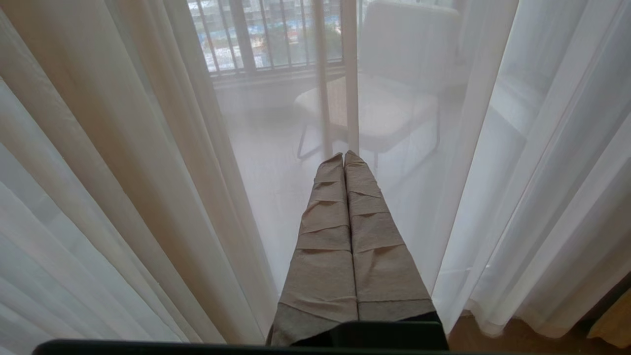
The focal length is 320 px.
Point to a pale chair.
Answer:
(389, 98)

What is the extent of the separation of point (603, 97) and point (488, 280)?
2.044 ft

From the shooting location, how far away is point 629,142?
641 millimetres

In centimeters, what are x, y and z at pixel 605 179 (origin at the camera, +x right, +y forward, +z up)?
(64.3, 69.5, 0.3)

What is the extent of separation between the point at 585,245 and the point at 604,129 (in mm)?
369

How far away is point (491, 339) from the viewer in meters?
1.113

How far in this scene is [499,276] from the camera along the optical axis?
38.82 inches

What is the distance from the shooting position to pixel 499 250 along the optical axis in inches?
36.78

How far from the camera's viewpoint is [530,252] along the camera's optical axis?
0.890 metres

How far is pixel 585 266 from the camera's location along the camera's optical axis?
0.920m

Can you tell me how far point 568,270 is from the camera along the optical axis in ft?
3.072

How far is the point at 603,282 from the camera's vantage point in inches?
36.94

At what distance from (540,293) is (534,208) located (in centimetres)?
39.5

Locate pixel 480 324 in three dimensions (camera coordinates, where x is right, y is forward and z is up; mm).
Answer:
(582, 1111, -509)
